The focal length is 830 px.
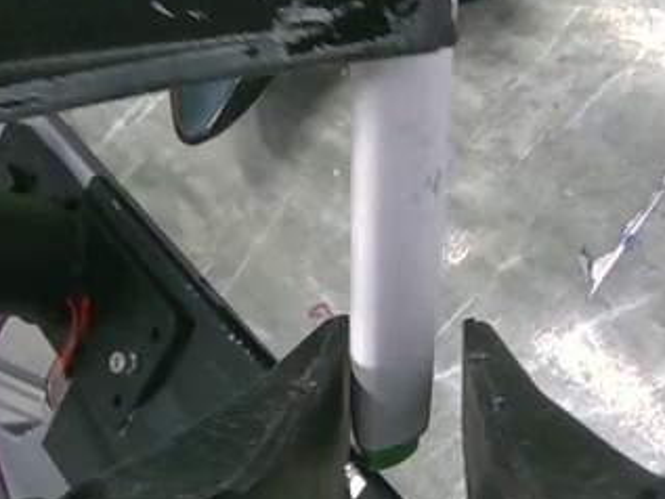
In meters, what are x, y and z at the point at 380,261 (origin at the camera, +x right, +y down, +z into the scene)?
(0.007, 0.002, 0.112)

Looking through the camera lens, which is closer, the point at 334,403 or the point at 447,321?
the point at 334,403

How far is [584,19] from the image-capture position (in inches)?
11.44

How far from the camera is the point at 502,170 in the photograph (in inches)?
11.98

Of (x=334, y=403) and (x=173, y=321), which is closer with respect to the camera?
(x=334, y=403)

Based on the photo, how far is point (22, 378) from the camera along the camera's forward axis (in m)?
0.474

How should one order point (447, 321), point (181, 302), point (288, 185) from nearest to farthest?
point (447, 321)
point (288, 185)
point (181, 302)

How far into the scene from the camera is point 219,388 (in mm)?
379

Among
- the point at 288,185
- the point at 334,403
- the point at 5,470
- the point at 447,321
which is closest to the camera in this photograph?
the point at 334,403

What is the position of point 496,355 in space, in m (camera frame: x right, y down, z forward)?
(0.024, 0.016, 0.121)

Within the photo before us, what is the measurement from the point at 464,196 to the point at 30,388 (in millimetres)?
281

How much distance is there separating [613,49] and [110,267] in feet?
0.878

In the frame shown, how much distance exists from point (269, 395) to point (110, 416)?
33.0 cm

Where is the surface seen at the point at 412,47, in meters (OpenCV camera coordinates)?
(0.009, -0.022, 0.090)

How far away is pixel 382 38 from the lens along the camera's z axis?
0.090 meters

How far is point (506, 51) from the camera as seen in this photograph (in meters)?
0.310

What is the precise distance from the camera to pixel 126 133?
45.2cm

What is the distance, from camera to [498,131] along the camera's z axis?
30.7 cm

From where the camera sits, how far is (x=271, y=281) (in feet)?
1.218

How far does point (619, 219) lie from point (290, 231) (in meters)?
0.150

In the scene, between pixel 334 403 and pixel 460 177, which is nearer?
pixel 334 403

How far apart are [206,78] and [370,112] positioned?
0.020m

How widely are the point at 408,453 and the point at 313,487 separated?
2.8 cm
